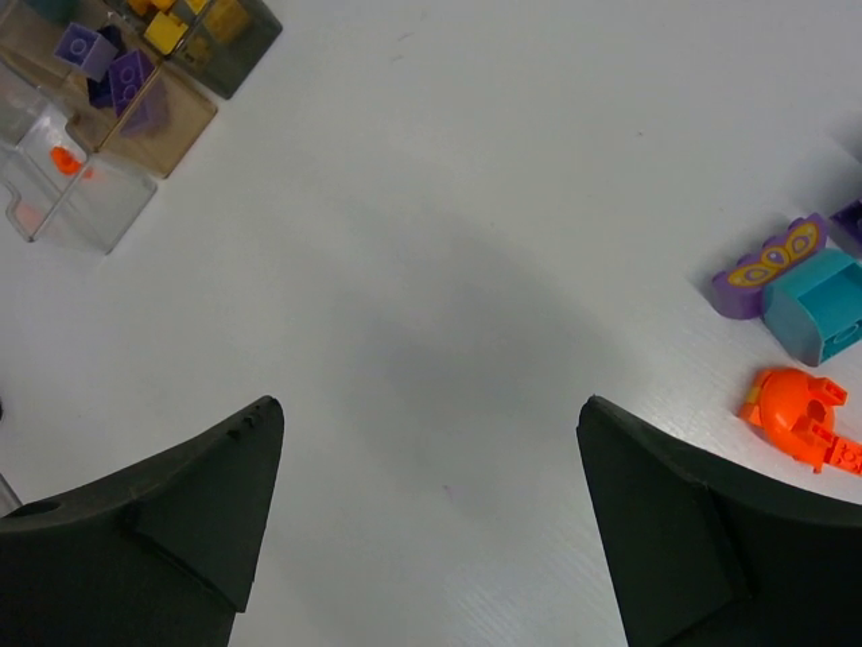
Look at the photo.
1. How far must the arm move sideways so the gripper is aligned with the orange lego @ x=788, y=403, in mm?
right: 183 mm
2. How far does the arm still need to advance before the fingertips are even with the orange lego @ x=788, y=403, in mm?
67 mm
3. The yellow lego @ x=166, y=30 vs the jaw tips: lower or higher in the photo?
higher
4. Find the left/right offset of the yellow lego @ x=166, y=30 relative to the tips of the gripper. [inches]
left: 7.9 in
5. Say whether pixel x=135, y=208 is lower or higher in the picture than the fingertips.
higher
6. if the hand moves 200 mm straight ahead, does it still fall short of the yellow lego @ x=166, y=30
yes
